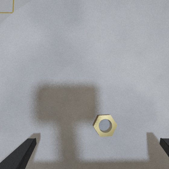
the depth at the plate at (86, 81) in millimetres? 128
Find the depth of the nut at (110, 128). (Unit: millimetres) 118
If I'm looking through this camera, how far away is the spot at pixel (30, 168) in millimetres? 118
Is the spot at pixel (95, 102) less than 60 mm out from the lens? Return a boolean. False
Say how far the spot at pixel (95, 102) is from the nut at (110, 128). (Unit: millimetres) 24
What is the depth value of the spot at pixel (168, 46) in millimetres? 130
